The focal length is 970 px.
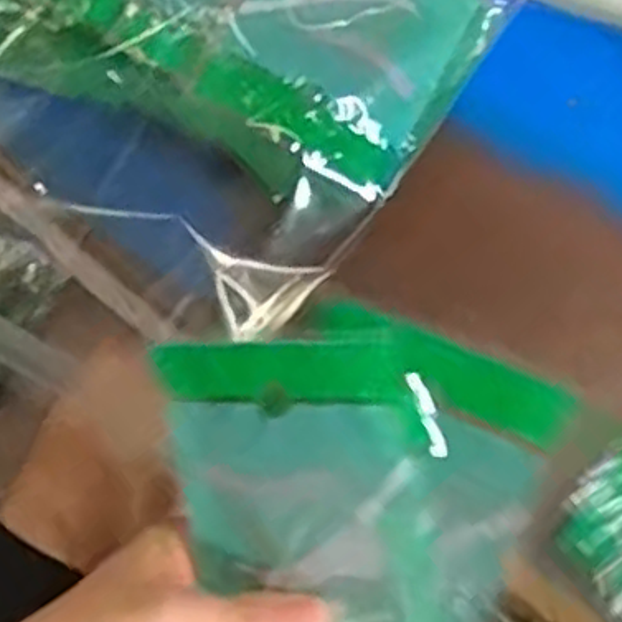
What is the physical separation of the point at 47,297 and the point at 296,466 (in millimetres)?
991

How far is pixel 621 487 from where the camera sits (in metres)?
0.409

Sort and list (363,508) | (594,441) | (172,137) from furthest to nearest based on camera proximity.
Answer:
(172,137)
(594,441)
(363,508)

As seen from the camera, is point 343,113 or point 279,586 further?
point 343,113

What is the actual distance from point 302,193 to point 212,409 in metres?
0.117

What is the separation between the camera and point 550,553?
1.298 ft

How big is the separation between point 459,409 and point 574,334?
0.370 ft

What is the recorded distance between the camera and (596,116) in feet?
1.662

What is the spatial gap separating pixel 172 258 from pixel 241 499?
0.461ft

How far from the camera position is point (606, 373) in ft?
1.446

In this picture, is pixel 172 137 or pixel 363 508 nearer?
pixel 363 508

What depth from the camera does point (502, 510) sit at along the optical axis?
366 mm

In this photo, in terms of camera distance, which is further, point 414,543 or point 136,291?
point 136,291

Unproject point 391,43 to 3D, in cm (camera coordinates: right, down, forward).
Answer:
(4.0, -13.3, 48.2)

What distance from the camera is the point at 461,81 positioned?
49.5 cm

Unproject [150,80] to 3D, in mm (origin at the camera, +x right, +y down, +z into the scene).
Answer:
(-78, -113, 479)

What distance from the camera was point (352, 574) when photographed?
0.376m

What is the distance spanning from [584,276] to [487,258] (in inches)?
1.89

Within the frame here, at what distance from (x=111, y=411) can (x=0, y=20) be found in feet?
0.659

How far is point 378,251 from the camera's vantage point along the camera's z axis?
458 millimetres

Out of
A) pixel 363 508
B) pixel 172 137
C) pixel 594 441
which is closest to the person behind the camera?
pixel 363 508

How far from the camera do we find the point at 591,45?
0.522 m

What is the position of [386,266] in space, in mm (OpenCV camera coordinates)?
(36, -21, 457)
